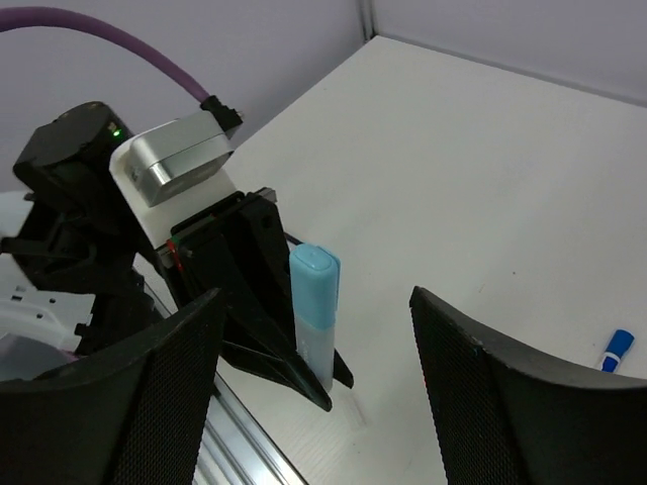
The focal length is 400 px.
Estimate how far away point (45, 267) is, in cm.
29.0
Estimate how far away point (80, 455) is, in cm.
6.3
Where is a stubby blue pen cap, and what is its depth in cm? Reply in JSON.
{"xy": [315, 268], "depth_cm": 16.8}
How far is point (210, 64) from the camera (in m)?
0.715
